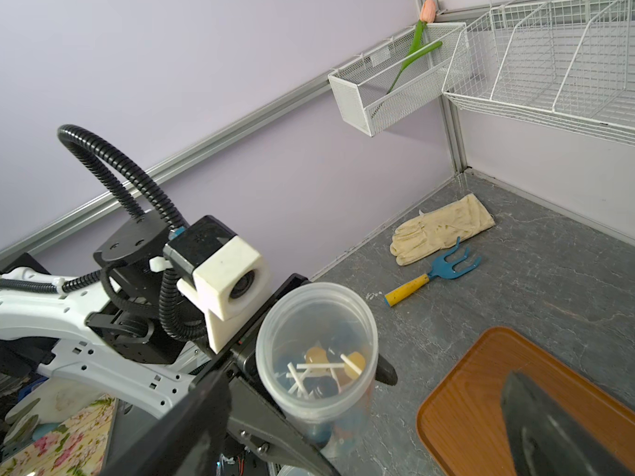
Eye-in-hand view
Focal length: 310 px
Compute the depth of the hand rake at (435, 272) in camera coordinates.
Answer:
64.8 cm
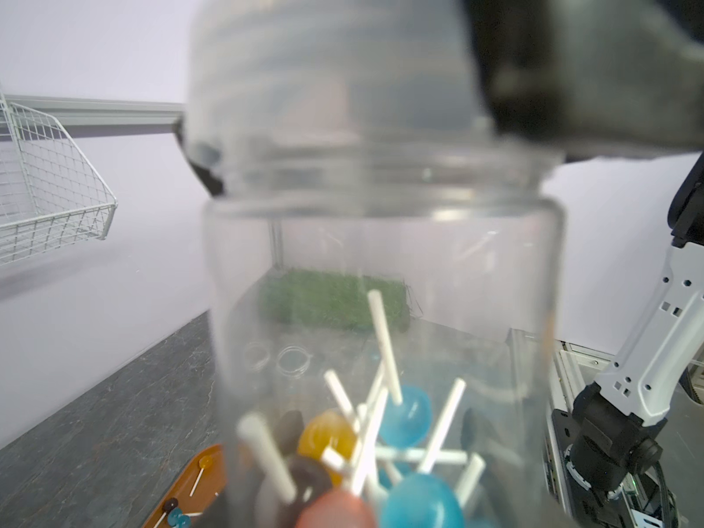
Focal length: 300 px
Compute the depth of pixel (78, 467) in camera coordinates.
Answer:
41.4 cm
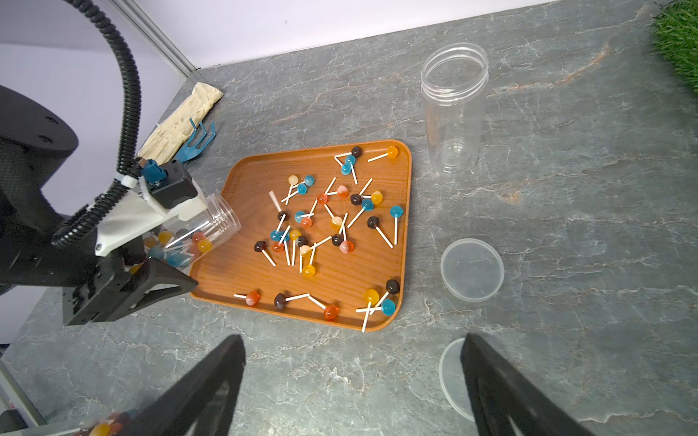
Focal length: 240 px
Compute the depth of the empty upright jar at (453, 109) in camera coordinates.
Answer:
20.9 cm
